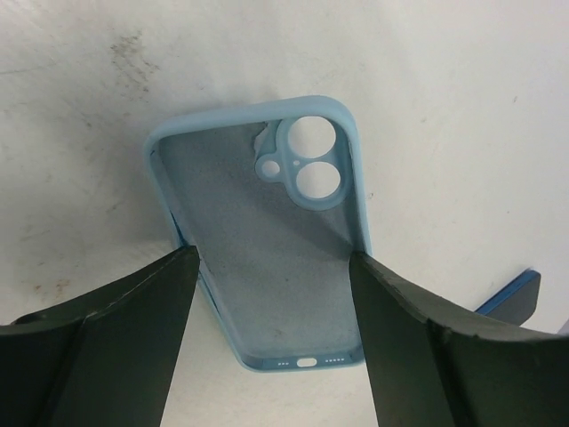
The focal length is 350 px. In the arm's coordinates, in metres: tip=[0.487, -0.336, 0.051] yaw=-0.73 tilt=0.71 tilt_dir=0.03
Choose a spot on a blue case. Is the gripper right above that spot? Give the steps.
Blue case: pixel (276, 245)
Spot straight below the gripper: (265, 252)
Offset right in the image ≈ 0.004 m
Offset up in the image ≈ 0.003 m
Image right, in the arm's axes = (cos(yaw), sin(yaw)) = (cos(-0.73), sin(-0.73)) = (0.745, -0.667)
Image up, in the arm's axes = (-sin(yaw), cos(yaw)) = (0.667, 0.745)
Move = offset right * image right + offset up * image up = 0.004 * (0.745, -0.667) + 0.003 * (0.667, 0.745) = (0.005, 0.000) m
Target = tip + move = (0.487, -0.336) + (0.005, 0.000) = (0.492, -0.336) m
Length of the move = sqrt(0.005^2 + 0.000^2) = 0.005 m
Lined up (within 0.02 m)? 0.005 < 0.02, so yes
